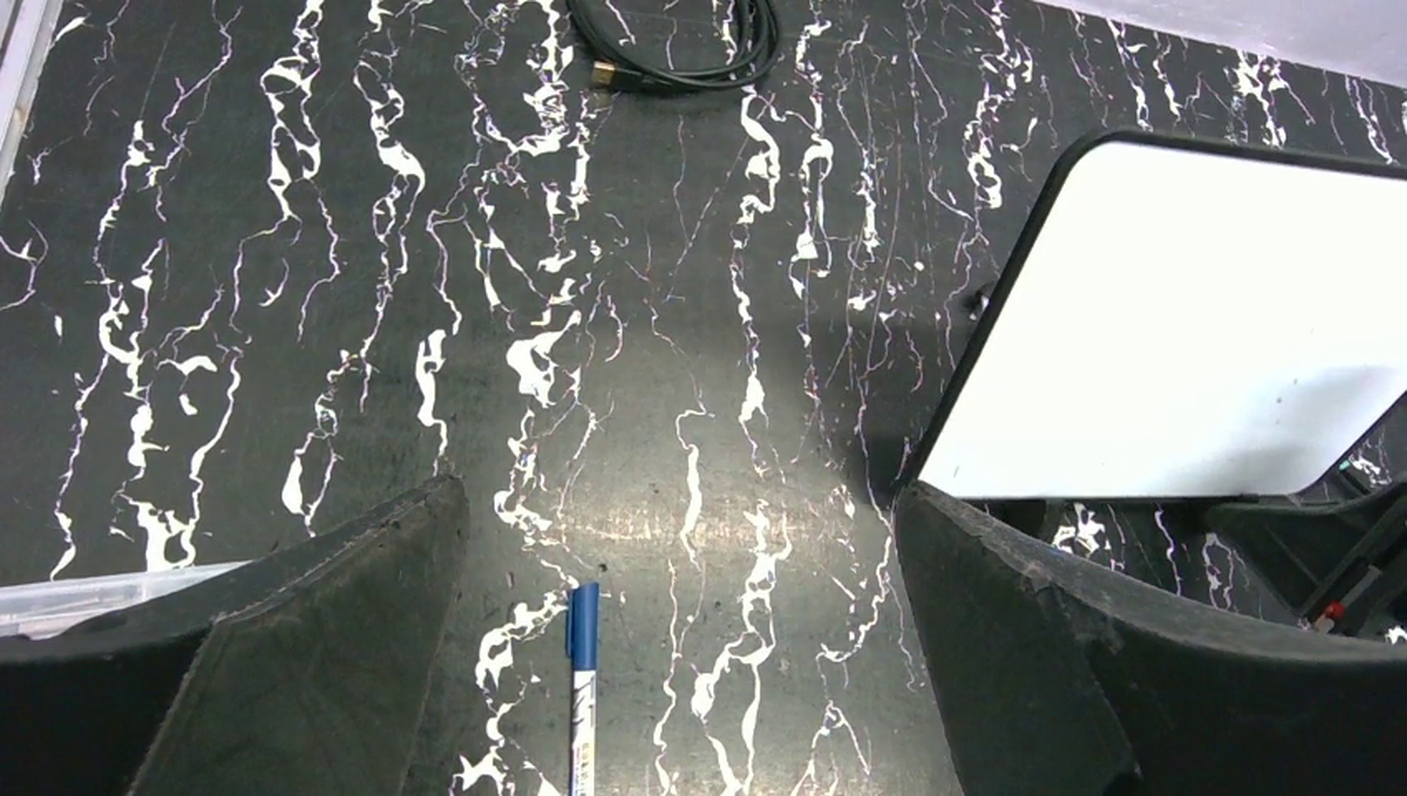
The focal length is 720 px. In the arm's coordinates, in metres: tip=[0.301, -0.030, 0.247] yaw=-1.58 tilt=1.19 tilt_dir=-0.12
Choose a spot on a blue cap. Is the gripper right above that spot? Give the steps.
Blue cap: pixel (583, 601)
Where the gripper would land: (564, 572)
Offset right in the picture ~ 0.009 m
Offset up in the picture ~ -0.014 m
Picture right, in the arm's axes = (cos(yaw), sin(yaw)) = (cos(-1.58), sin(-1.58)) = (-0.009, -1.000)
Picture up, in the arm's axes = (-sin(yaw), cos(yaw)) = (1.000, -0.009)
Move = offset right * picture right + offset up * picture up = 0.009 * (-0.009, -1.000) + (-0.014) * (1.000, -0.009) = (-0.014, -0.009) m
Goal = tip + move = (0.301, -0.030) + (-0.014, -0.009) = (0.287, -0.039) m
Length of the move = sqrt((-0.014)**2 + (-0.009)**2) = 0.017 m
Lined up (within 0.02 m)? 0.017 < 0.02, so yes
